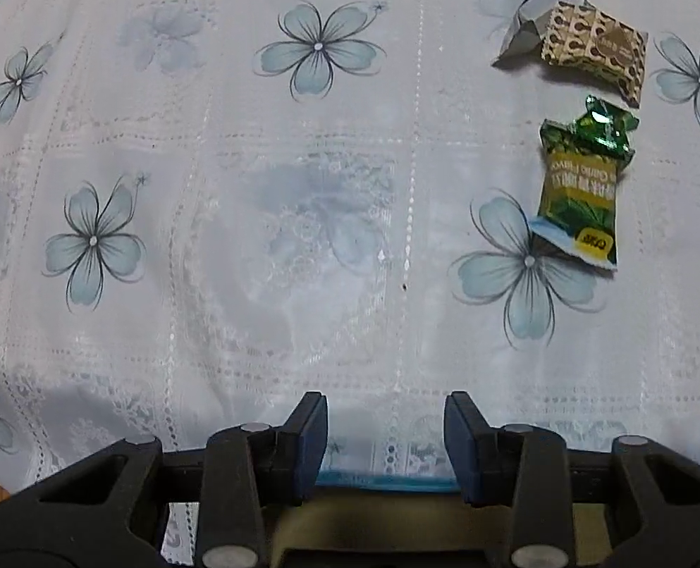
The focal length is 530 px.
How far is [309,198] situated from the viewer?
0.274m

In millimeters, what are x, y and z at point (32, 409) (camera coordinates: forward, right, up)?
(283, -203, -78)

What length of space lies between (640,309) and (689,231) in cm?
5.7

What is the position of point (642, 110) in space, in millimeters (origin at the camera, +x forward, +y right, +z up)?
(264, 171, 103)

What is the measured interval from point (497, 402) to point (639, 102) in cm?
19.5

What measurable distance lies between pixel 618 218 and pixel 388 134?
0.132 metres

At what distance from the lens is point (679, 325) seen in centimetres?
23.1

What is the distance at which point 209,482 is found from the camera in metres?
0.083

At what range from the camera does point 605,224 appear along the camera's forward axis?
232 mm

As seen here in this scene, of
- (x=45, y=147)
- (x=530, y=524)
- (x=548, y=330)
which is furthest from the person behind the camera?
(x=45, y=147)

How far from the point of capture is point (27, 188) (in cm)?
30.5

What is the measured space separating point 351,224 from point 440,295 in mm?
58

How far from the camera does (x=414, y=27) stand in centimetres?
29.6

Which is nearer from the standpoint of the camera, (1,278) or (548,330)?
(548,330)

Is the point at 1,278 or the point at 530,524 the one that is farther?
the point at 1,278

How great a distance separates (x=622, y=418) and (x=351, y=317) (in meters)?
0.143

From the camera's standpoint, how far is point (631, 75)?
253 mm

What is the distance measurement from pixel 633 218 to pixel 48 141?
14.59 inches

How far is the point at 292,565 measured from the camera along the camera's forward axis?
62 millimetres

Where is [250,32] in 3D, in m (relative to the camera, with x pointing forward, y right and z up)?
(0.311, -0.067, 0.163)

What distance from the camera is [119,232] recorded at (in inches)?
11.21

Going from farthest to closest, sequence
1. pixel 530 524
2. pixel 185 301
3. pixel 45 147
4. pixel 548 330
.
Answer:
1. pixel 45 147
2. pixel 185 301
3. pixel 548 330
4. pixel 530 524

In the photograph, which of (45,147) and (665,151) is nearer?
(665,151)
